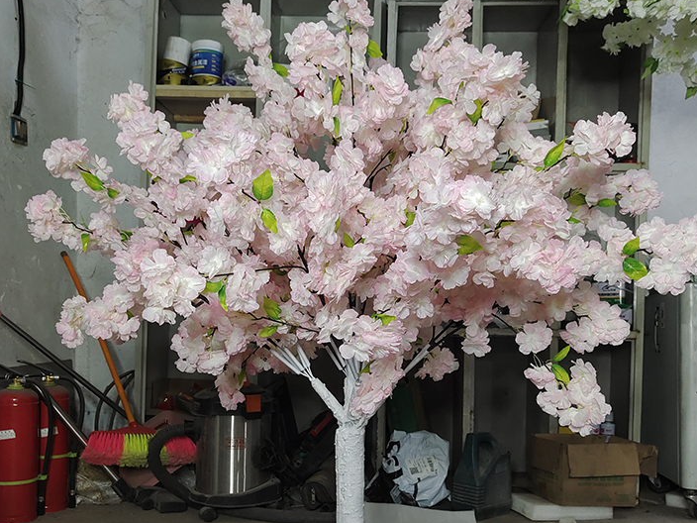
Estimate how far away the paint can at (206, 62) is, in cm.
303.0
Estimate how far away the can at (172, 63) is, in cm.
303.0
